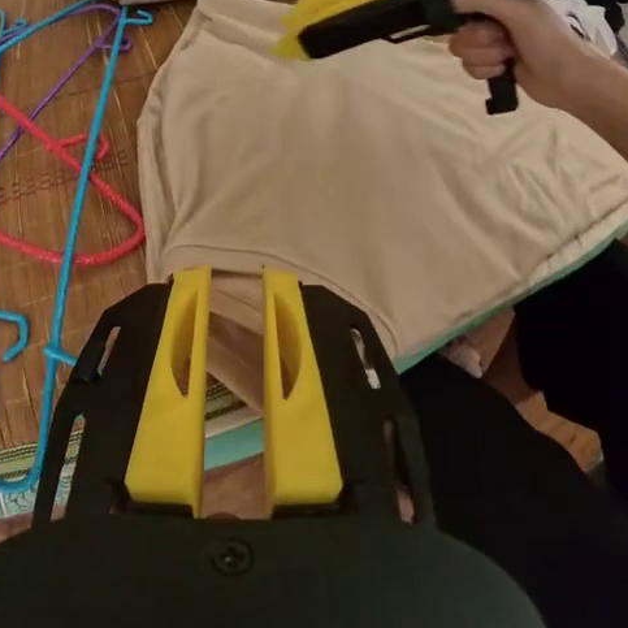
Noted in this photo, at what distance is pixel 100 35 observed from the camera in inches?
9.29

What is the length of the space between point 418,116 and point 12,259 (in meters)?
0.321

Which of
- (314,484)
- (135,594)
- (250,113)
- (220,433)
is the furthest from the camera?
(250,113)

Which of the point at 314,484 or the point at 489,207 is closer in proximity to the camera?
the point at 314,484

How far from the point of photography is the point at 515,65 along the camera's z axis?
16.9cm

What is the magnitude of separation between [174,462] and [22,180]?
250 millimetres

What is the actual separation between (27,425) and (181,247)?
0.443ft

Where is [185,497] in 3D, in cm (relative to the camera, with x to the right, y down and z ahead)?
(-2.3, 3.5, 6.2)

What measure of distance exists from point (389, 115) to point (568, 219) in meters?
0.187

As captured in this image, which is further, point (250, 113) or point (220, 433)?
point (250, 113)

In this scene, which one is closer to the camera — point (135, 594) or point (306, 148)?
point (135, 594)

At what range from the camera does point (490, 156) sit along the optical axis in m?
0.282

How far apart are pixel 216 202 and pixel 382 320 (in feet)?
0.384

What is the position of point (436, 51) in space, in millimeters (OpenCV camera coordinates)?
(142, -267, 319)

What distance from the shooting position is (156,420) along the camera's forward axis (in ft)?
0.234

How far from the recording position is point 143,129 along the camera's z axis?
0.697 ft

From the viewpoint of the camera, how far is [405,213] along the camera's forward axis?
0.771ft

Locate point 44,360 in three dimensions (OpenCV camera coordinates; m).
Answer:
(-0.149, 0.030, 0.170)

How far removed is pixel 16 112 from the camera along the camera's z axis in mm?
175

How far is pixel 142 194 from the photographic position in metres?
0.201

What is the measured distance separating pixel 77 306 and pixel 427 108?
0.308 meters

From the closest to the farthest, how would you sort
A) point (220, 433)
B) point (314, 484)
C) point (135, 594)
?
point (135, 594) → point (314, 484) → point (220, 433)

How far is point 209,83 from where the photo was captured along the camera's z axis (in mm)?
233
